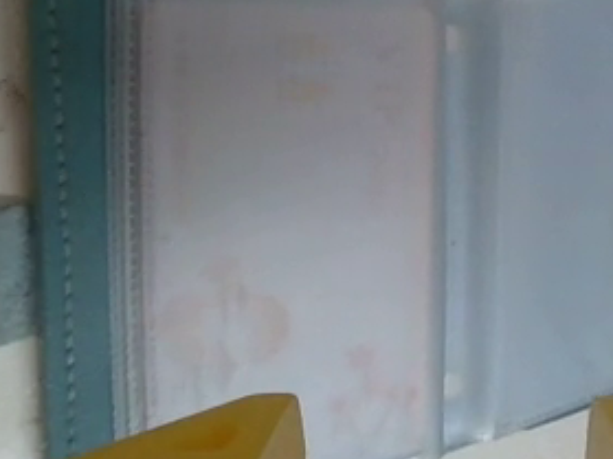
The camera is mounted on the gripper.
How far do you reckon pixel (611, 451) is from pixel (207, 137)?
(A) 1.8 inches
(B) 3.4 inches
B
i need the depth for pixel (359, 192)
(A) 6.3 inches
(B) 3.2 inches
A
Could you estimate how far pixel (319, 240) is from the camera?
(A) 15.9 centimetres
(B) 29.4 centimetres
A
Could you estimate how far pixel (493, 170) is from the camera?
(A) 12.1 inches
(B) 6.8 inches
B
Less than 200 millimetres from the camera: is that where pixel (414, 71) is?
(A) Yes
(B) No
A
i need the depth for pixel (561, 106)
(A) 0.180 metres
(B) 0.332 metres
A
